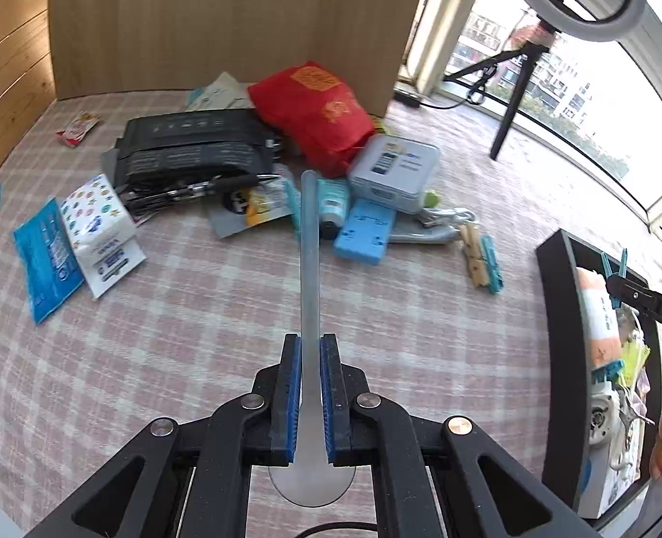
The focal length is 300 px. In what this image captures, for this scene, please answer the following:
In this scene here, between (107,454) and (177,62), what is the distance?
1.398 feet

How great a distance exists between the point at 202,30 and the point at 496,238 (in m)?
0.42

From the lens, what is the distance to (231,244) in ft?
0.73

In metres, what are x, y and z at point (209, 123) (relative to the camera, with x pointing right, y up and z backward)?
(-0.106, 0.129, -0.222)

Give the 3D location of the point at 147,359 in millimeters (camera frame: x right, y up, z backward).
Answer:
(-128, -64, -171)

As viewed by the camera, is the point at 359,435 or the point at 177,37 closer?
the point at 359,435

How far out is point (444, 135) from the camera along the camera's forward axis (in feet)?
1.15

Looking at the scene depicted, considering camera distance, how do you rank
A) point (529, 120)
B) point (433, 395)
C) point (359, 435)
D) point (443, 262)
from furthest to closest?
point (529, 120), point (443, 262), point (433, 395), point (359, 435)

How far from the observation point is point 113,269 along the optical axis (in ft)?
0.61

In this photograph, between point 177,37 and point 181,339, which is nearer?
point 181,339

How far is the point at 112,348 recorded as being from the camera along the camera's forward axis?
16.7cm

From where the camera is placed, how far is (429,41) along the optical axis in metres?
0.32

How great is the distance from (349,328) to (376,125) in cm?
23.9

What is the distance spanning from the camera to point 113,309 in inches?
7.06

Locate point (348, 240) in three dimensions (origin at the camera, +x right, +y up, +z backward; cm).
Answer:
(1.3, 2.2, -22.5)

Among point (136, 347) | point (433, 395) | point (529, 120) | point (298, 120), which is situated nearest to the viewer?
point (136, 347)

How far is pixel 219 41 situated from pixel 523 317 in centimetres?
45.4

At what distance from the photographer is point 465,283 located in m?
0.25

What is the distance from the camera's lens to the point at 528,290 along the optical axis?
0.863ft

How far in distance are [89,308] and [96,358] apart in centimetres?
4.2

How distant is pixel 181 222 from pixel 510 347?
0.31 metres

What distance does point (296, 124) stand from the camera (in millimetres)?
229

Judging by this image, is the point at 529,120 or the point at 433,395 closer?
the point at 433,395
